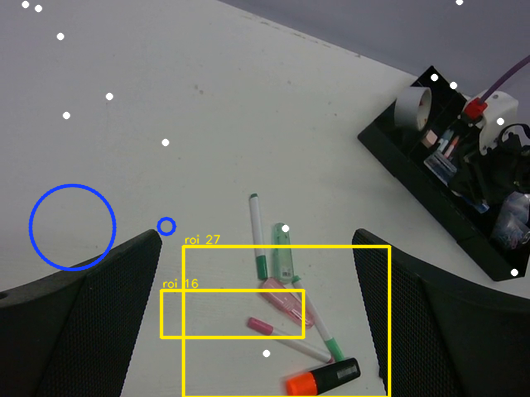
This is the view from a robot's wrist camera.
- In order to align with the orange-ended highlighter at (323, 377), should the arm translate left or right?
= right
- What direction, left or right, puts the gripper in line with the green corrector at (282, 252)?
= right
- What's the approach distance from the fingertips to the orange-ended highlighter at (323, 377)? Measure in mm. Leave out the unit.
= 18
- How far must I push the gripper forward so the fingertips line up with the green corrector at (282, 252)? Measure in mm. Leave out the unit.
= 163
